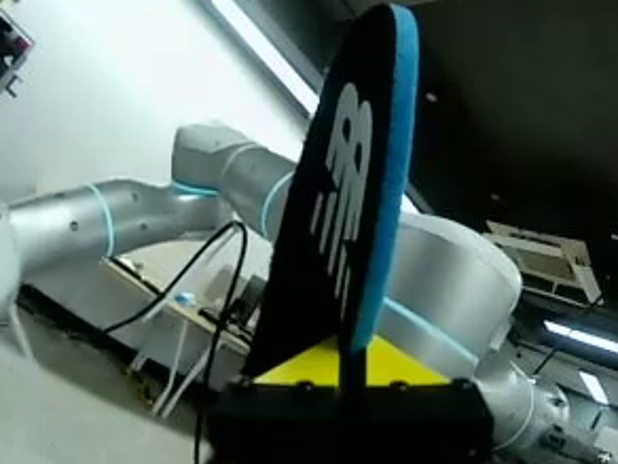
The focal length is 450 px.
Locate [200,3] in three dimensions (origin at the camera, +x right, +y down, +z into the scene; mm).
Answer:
(-807, -1593, 2806)

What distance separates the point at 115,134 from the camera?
2.744m

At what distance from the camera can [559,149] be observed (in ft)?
9.876

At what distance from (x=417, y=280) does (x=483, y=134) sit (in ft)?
11.472

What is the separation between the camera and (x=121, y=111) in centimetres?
272.6

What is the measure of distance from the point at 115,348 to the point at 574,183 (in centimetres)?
387.1

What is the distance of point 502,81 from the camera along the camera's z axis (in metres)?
2.848

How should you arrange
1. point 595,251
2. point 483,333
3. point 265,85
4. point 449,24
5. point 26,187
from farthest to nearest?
point 595,251, point 265,85, point 449,24, point 26,187, point 483,333

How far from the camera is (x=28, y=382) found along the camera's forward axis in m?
1.908

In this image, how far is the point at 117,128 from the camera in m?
2.738

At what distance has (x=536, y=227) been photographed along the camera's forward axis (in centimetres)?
391.4

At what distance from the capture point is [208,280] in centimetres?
333.9

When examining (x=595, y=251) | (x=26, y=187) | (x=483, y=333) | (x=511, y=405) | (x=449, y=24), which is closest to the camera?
(x=483, y=333)

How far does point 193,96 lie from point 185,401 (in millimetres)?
2285

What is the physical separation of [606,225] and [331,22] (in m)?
2.926

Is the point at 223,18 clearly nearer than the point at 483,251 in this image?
No

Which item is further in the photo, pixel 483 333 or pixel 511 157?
pixel 511 157

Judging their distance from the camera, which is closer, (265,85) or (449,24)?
(449,24)

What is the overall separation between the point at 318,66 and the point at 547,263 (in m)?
2.555

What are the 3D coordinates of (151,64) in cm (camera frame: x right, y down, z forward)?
(-109.3, -110.1, 274.8)

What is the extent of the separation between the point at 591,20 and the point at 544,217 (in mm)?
2249

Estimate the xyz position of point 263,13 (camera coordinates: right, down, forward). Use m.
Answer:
(-0.321, -1.417, 2.673)

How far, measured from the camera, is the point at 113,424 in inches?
86.07
